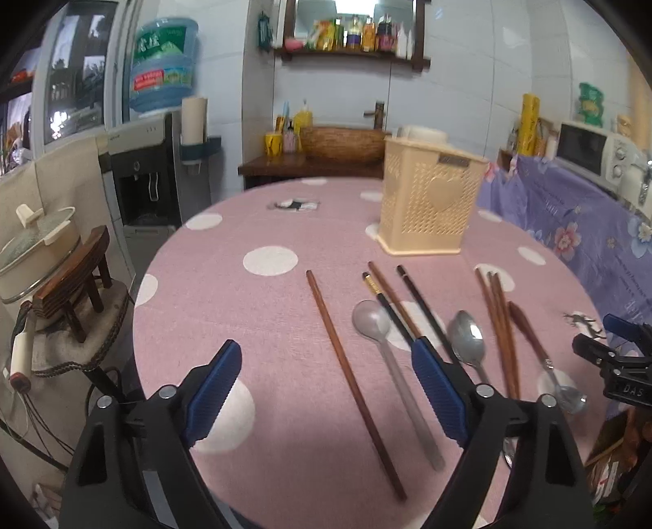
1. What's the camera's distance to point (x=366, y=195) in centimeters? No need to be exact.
About 57 cm
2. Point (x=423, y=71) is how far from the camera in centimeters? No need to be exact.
About 90 cm
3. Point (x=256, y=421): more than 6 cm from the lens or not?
Yes
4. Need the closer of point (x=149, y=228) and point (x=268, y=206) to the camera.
Point (x=268, y=206)
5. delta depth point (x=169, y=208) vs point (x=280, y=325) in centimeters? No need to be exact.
About 51 cm
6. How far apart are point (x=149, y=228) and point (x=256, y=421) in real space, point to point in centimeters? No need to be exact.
About 92 cm
